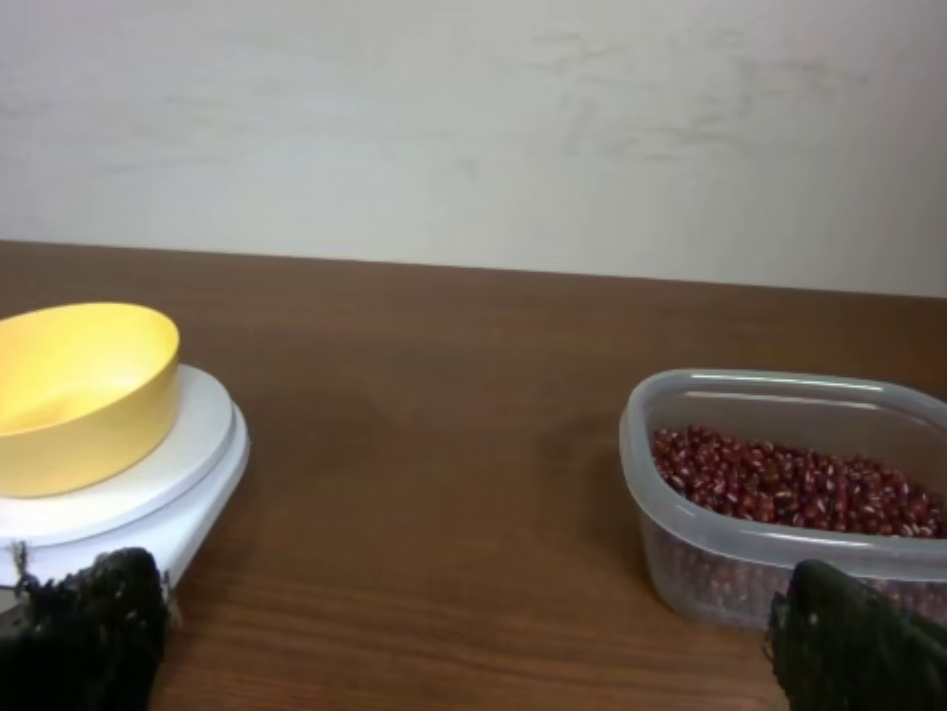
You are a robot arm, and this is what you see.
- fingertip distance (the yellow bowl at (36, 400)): 0.351 m
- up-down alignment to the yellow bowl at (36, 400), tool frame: 0.099 m down
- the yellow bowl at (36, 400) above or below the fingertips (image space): above
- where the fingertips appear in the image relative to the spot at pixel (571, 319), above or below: below
